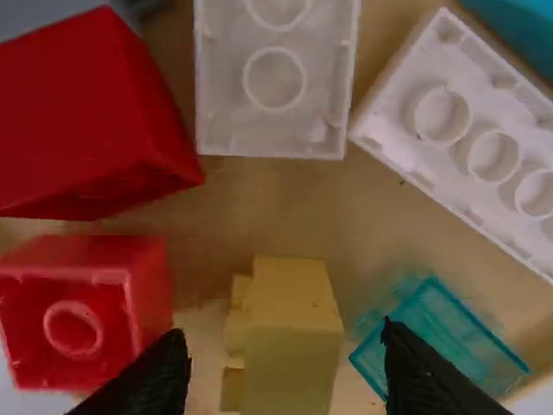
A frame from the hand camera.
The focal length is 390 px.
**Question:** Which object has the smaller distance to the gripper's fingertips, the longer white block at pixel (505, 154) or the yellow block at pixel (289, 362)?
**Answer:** yellow block

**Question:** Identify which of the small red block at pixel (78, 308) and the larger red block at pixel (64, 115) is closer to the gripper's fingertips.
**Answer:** small red block

